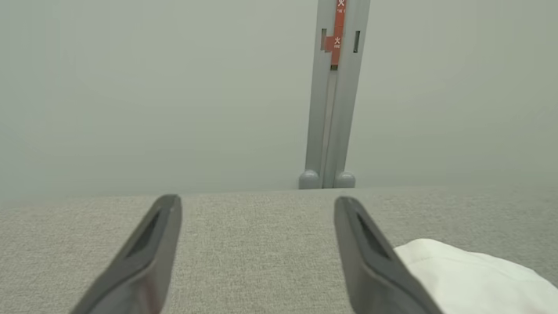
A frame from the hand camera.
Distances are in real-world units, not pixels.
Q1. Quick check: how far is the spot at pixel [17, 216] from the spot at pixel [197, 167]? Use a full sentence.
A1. The straight-line distance between the spot at pixel [17, 216] and the spot at pixel [197, 167] is 14.7 in.

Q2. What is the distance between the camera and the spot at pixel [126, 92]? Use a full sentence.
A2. Relative to the camera, the spot at pixel [126, 92] sits at a depth of 25.3 in.

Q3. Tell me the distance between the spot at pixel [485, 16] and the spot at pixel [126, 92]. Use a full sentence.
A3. distance from the spot at pixel [485, 16] to the spot at pixel [126, 92] is roughly 24.1 in

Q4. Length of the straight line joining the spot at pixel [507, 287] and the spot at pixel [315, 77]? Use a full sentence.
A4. The distance from the spot at pixel [507, 287] to the spot at pixel [315, 77] is 19.8 in.

